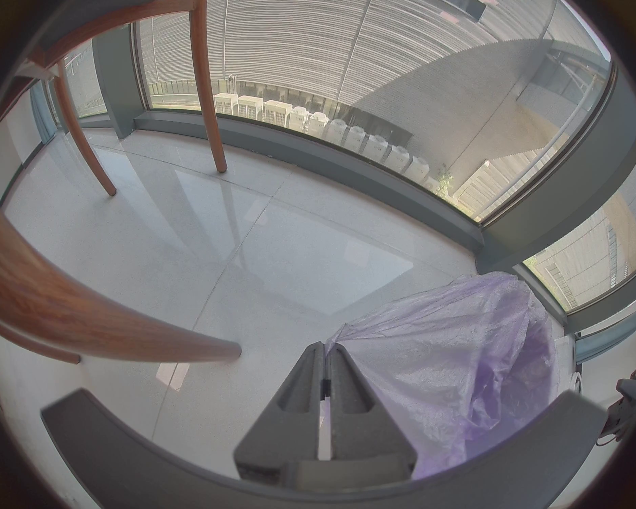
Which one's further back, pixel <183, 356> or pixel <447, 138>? pixel <447, 138>
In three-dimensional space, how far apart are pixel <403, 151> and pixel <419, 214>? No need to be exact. roughly 181 millimetres
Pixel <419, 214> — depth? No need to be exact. roughly 451 millimetres
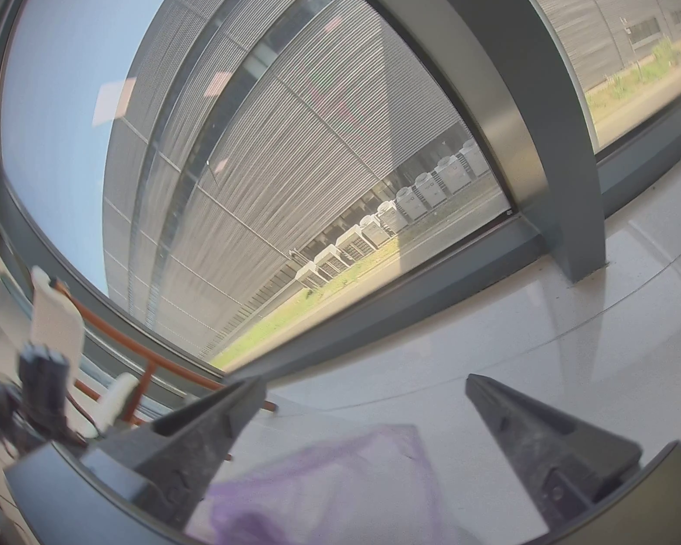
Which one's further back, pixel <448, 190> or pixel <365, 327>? pixel <365, 327>
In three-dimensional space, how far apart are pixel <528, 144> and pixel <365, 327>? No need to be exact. roughly 411 millimetres
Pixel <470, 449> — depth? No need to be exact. roughly 216 millimetres
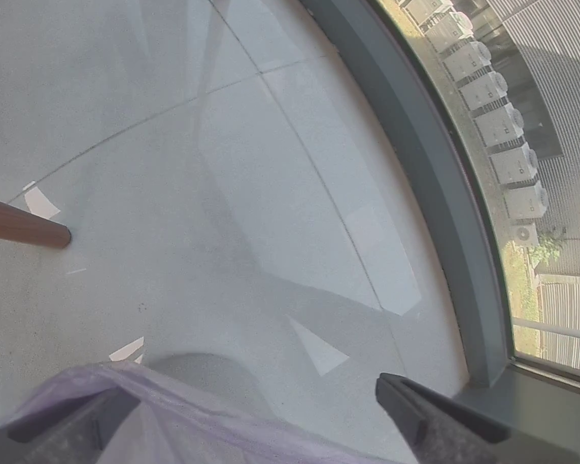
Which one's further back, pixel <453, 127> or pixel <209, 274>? pixel <453, 127>
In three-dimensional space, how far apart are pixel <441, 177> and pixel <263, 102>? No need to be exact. roughly 263 millimetres
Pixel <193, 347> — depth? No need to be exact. roughly 276 millimetres
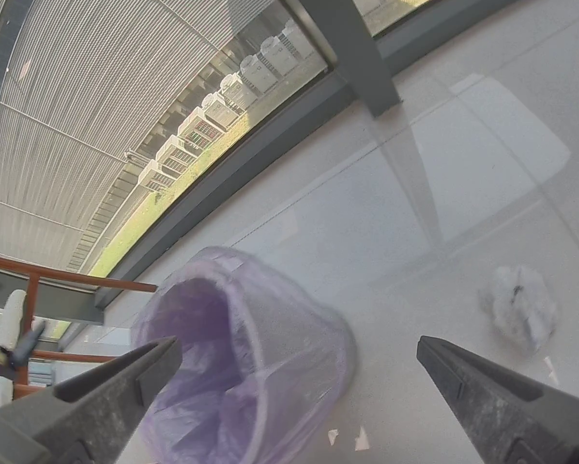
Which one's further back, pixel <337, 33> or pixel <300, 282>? pixel <300, 282>
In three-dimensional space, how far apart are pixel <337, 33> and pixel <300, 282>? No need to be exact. roughly 404 millimetres
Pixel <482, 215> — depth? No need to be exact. roughly 293 millimetres
